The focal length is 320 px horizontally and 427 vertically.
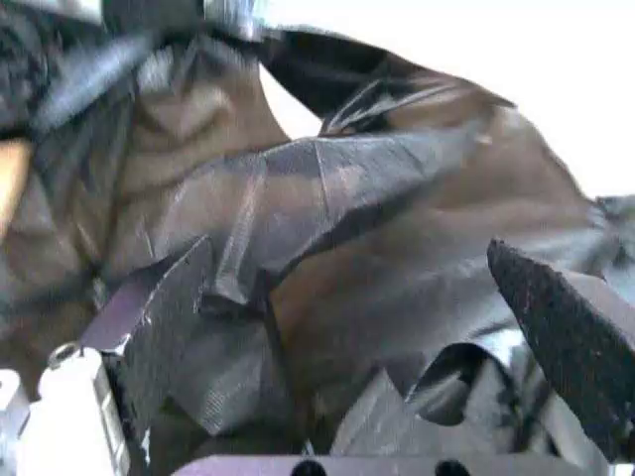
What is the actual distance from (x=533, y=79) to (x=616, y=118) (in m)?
0.060

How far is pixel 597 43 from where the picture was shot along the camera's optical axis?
240mm

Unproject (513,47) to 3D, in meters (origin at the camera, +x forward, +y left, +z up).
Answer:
(0.272, -0.169, 0.122)

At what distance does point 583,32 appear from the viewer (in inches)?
9.60

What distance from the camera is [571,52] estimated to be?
25.0 cm

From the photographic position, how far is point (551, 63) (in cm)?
25.8

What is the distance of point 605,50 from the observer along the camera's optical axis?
238 millimetres

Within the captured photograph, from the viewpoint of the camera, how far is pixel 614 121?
0.786ft

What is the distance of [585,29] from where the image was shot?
0.797ft

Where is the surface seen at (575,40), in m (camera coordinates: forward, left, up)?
(0.247, -0.202, 0.115)

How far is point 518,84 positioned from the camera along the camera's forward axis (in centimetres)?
27.3

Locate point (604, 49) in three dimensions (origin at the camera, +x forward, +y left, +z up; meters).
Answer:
(0.238, -0.216, 0.105)

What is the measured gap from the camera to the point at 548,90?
261 millimetres
